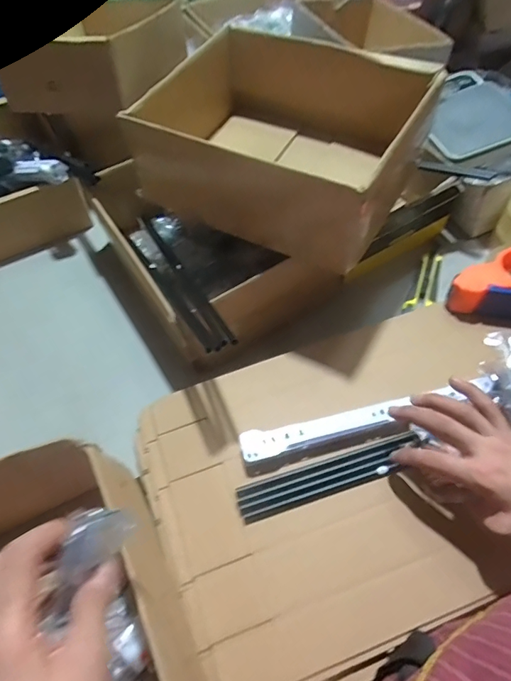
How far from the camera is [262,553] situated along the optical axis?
45.9 cm

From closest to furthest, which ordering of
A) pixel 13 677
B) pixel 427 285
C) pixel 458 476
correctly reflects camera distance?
pixel 13 677, pixel 458 476, pixel 427 285

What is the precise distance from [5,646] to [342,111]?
0.682 metres

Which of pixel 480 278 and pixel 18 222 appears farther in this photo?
pixel 18 222

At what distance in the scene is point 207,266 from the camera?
2.120 ft

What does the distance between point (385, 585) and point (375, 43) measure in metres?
0.907

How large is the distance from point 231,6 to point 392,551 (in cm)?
116.7

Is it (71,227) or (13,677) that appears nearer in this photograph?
(13,677)

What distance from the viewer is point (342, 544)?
0.465 meters

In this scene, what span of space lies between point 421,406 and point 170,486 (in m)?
0.287

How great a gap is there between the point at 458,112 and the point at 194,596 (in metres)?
0.813

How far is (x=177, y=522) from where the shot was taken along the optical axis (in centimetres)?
48.2

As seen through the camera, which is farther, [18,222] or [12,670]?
[18,222]

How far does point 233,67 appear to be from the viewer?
66.0cm

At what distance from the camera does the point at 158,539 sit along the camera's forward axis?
0.476 m

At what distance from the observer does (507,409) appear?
1.583 ft

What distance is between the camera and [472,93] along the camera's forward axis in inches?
29.84

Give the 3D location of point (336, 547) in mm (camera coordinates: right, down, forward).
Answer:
(84, 214, 464)

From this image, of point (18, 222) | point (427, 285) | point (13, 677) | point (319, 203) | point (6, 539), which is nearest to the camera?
point (13, 677)

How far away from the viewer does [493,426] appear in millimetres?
434

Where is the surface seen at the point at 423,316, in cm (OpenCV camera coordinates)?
(22.7, -3.2, 60.7)

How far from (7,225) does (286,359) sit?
54.8 centimetres

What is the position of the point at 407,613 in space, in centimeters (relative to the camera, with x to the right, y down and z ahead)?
(14.5, 26.1, 42.9)
